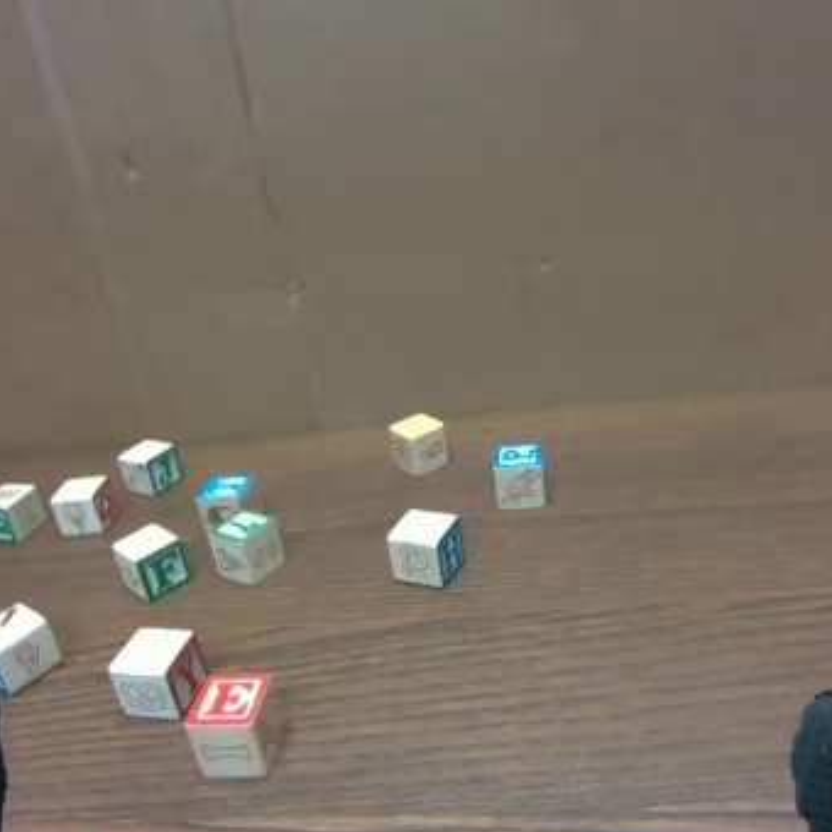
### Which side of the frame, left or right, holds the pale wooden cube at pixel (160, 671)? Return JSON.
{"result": "left"}

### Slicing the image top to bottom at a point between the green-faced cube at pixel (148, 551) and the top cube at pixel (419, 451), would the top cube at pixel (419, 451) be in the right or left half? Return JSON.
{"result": "right"}

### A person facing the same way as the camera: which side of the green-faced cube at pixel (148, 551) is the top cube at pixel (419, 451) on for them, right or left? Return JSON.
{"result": "right"}

